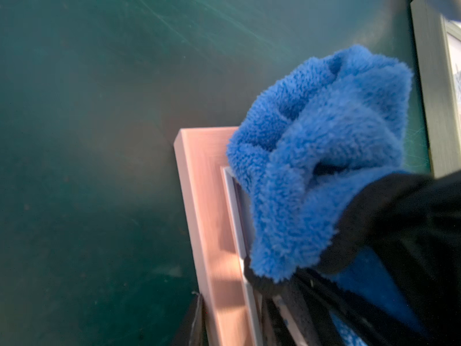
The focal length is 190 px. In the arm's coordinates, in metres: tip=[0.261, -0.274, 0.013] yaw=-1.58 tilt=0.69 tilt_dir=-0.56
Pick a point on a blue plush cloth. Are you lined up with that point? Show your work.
Blue plush cloth: at (317, 150)
Where the gripper would land, going straight down: (233, 289)
Offset right in the picture ≈ 0.007 m
Offset up in the picture ≈ 0.054 m
Picture right, in the arm's axes = (cos(yaw), sin(yaw)) = (cos(-1.58), sin(-1.58)) = (-0.009, -1.000)
Picture up, in the arm's axes = (-sin(yaw), cos(yaw)) = (1.000, -0.009)
Move = offset right * picture right + offset up * picture up = 0.007 * (-0.009, -1.000) + 0.054 * (1.000, -0.009) = (0.054, -0.007) m
New position = tip + move = (0.261, -0.274) + (0.054, -0.007) = (0.315, -0.281) m
Distance to move = sqrt(0.054^2 + (-0.007)^2) = 0.054 m
Lined up (within 0.02 m)? 0.054 >= 0.02, so no
